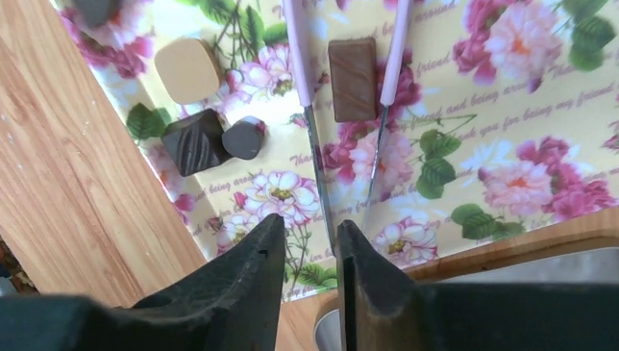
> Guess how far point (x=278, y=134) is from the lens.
It's about 0.204 m away.
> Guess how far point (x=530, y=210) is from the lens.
It's about 0.197 m away.
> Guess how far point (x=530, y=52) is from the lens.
It's about 0.175 m away.
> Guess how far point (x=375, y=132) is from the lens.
It's about 0.197 m away.
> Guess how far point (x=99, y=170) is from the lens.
It's about 0.230 m away.
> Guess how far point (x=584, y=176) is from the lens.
It's about 0.194 m away.
